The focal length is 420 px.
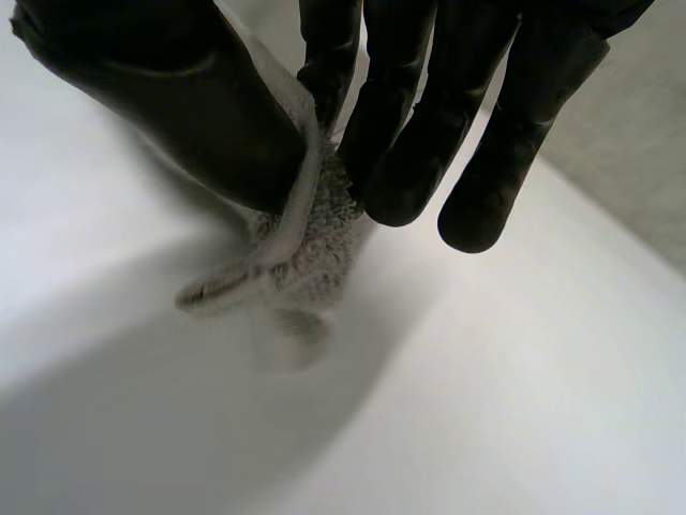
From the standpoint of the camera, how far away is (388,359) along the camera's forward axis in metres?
0.273

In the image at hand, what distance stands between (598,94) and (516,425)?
0.471 metres

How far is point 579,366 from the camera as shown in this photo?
346 millimetres

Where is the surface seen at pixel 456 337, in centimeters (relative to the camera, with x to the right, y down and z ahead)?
(8.5, 6.1, 30.9)

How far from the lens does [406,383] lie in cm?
27.0

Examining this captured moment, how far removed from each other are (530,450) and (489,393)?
4.3 cm

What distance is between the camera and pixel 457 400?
278 millimetres

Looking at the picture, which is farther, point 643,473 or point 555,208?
point 555,208

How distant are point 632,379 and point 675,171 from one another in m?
0.317

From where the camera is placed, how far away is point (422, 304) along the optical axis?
312mm

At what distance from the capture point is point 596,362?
357mm

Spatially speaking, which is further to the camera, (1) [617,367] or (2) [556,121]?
(2) [556,121]

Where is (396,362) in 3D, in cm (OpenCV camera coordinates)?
(3.7, 7.0, 27.5)

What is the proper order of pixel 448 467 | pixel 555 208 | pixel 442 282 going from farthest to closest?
1. pixel 555 208
2. pixel 442 282
3. pixel 448 467

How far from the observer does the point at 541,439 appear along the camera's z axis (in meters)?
0.290

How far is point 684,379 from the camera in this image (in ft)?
1.292

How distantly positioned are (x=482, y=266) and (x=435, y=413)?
148 millimetres

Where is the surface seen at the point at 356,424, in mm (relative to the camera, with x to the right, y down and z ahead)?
(10, 97, 240)

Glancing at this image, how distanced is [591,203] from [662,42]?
0.656 feet

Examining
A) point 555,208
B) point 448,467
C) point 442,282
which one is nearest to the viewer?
point 448,467

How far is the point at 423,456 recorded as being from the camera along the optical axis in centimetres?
24.7

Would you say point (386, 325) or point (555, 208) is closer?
point (386, 325)

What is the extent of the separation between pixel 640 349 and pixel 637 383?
0.045 m
